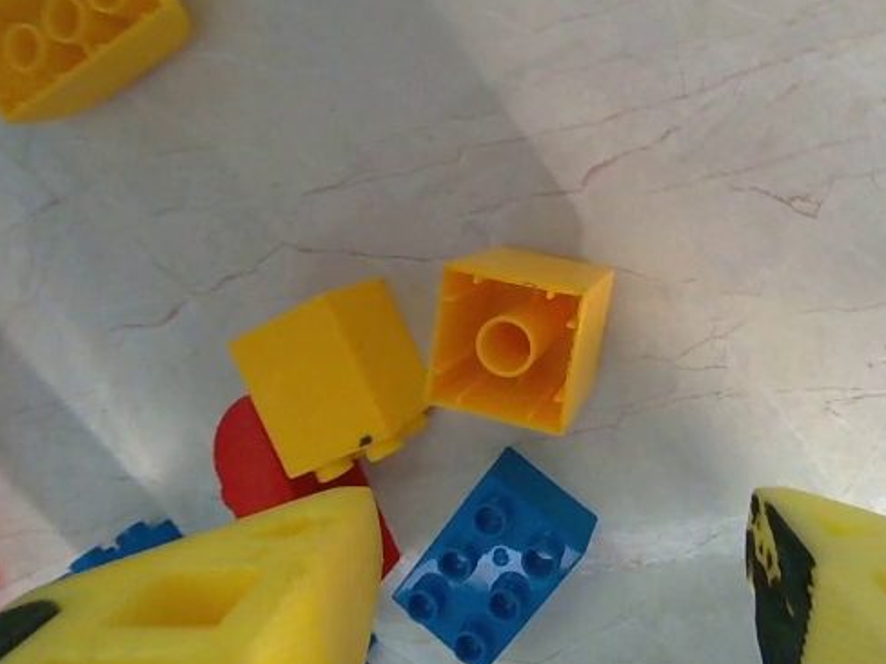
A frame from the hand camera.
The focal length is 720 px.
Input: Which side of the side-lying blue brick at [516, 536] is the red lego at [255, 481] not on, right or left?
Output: right
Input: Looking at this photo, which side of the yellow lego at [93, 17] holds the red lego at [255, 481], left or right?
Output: right
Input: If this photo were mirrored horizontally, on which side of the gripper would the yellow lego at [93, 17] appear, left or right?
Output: right
